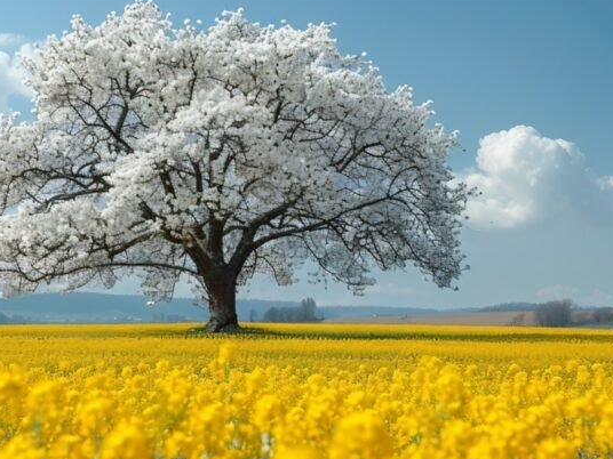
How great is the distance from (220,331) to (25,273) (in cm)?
770

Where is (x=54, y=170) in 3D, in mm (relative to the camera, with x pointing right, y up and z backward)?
(-9610, 2263, -29058)

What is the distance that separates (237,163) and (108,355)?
11.7 m

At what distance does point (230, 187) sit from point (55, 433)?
21.6 meters

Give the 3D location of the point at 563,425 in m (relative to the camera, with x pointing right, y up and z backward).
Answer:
(3.04, -2.34, -9.51)

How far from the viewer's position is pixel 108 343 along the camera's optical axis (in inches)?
862

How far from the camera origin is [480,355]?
19.6 metres

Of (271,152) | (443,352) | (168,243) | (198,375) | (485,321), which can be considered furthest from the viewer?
(485,321)

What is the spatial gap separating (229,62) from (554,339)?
15.7 meters

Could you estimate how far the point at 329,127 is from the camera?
99.7ft

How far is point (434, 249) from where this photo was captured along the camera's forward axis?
100 ft

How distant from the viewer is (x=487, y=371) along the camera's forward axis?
14547 mm

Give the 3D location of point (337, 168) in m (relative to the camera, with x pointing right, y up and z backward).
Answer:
(1.18, 2.37, -30.64)

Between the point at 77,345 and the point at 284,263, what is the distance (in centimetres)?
1555

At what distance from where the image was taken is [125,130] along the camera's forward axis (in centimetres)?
3125

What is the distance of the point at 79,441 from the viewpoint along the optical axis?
17.1ft

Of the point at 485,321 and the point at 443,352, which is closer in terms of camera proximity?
the point at 443,352

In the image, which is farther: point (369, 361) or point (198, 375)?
point (369, 361)

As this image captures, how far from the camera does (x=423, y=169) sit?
29.8m

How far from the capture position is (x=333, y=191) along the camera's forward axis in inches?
1083

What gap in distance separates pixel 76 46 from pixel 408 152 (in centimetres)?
1300

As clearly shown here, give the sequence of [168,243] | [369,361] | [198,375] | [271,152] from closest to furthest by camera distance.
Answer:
[198,375]
[369,361]
[271,152]
[168,243]

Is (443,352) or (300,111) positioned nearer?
(443,352)
